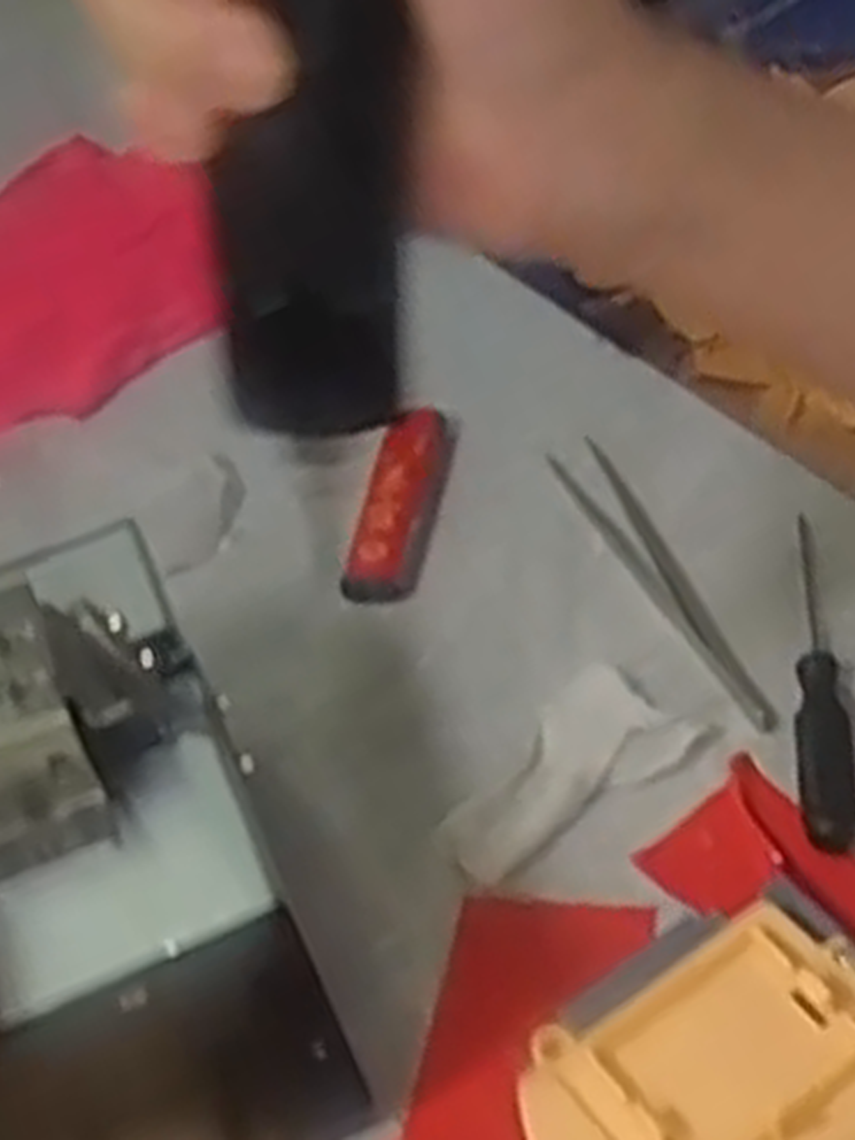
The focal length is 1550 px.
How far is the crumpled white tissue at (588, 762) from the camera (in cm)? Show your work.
Opposite edges: (467, 880), (647, 700)
Physical size across the line of sight ~ 6.5 cm
Size in pixels = sqrt((647 - 467)**2 + (880 - 700)**2) = 255 px
Depth = focal length * physical size / size in pixels = 1550 * 6.5 / 255 = 39.5 cm
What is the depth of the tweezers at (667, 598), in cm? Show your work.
Opposite edges: (585, 446), (776, 714)
Physical size across the line of sight ~ 9.5 cm
Size in pixels = sqrt((776 - 585)**2 + (714 - 446)**2) = 329 px
Depth = focal length * physical size / size in pixels = 1550 * 9.5 / 329 = 44.8 cm
